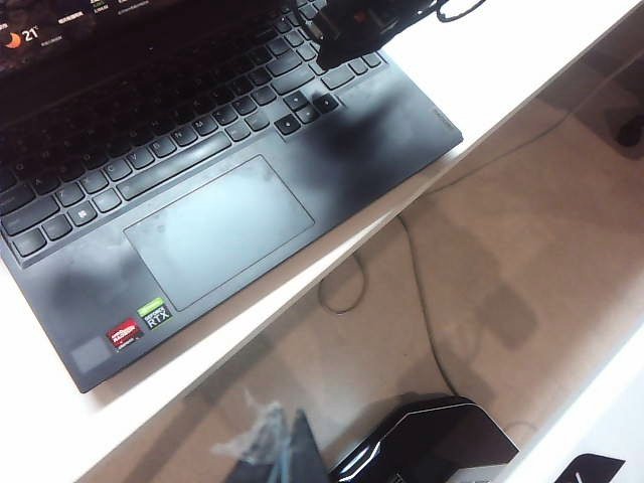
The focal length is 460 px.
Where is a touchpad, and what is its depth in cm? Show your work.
Location: (206, 236)
Edge pixels: (151, 271), (284, 186)
Apparent size = √((284 − 151)² + (271 − 186)²) = 158 px
True size ≈ 11.8 cm
Depth = focal length × true size / apparent size = 460 × 11.8 / 158 = 34.4 cm
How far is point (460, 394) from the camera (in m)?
1.07
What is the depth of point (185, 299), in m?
0.32
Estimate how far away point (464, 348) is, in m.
1.11
